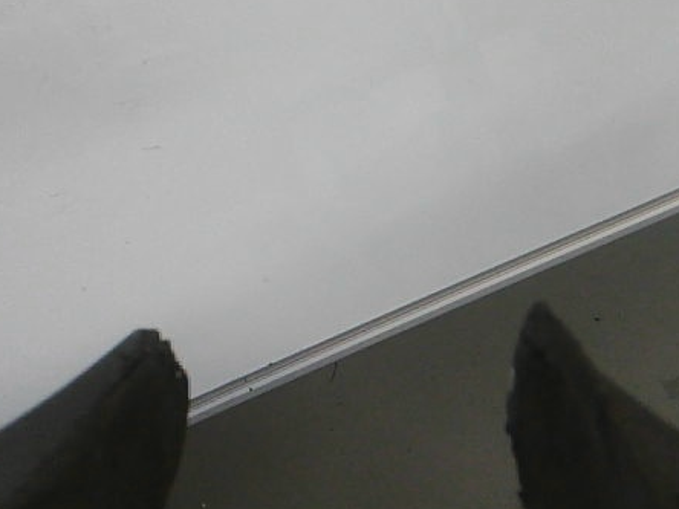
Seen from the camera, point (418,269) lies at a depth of 42.6 centimeters.
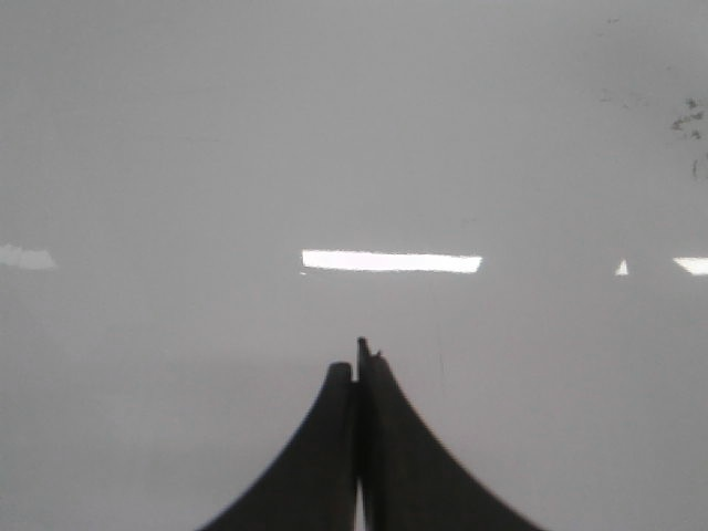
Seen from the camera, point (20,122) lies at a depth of 37.8 centimeters.
